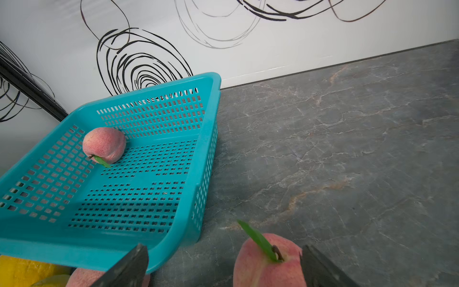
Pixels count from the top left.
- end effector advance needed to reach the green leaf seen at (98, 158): 0.22m
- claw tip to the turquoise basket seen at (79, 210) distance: 0.36m
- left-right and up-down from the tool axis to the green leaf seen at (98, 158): Left: 0.26m, then down: 0.09m
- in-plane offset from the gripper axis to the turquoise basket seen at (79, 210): Left: 0.28m, then down: 0.16m
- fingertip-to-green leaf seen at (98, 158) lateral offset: Left: 0.26m
